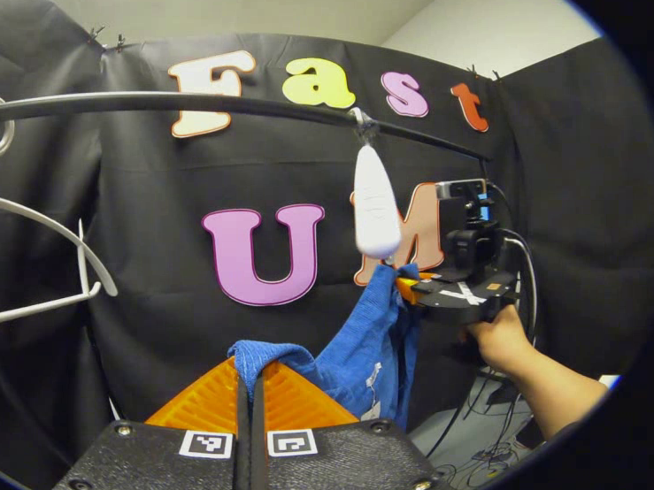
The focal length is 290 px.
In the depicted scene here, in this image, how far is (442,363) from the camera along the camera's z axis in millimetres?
832

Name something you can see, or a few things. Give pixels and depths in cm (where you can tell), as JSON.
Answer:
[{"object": "black rail", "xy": [180, 102], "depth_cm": 15.8}, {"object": "white hanger", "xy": [374, 202]}, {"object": "blue knit garment", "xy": [365, 345]}]

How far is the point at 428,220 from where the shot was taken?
2.675 ft

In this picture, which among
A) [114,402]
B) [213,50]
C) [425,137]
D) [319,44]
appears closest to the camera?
[425,137]

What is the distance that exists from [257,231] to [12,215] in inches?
21.72

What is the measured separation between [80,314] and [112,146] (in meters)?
0.50

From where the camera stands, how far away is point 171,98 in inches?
5.97

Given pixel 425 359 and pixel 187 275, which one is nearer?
pixel 187 275

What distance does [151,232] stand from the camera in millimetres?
577

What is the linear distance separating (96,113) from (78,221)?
35.2 cm

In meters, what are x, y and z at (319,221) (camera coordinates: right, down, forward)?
(-0.017, -0.067, 0.719)

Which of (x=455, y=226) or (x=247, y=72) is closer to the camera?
(x=247, y=72)

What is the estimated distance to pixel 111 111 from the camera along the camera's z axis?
0.13 meters

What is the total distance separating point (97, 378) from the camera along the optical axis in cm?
46.2

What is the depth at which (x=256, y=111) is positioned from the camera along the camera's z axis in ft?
0.67

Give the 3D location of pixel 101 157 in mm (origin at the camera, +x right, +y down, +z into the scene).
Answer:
(-551, -248, 507)

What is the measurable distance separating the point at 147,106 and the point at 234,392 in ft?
0.67

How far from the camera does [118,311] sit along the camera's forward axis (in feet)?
1.75
